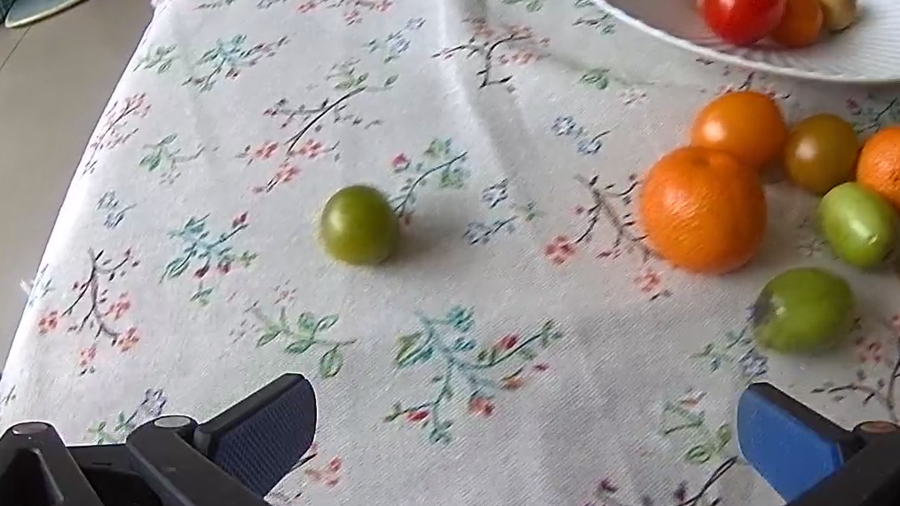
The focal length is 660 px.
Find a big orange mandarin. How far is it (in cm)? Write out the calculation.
Location: (702, 203)
Edges: (638, 201), (766, 219)
Size in pixels = √((766 - 638)² + (219 - 201)²) = 129 px
Physical size ≈ 4.2 cm
Distance from the camera = focal length × physical size / size in pixels = 660 × 4.2 / 129 = 21.5 cm
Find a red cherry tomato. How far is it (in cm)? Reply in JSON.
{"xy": [741, 3], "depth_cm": 25.1}
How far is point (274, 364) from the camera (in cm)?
19.7
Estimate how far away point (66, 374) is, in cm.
19.3
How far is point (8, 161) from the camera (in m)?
0.782
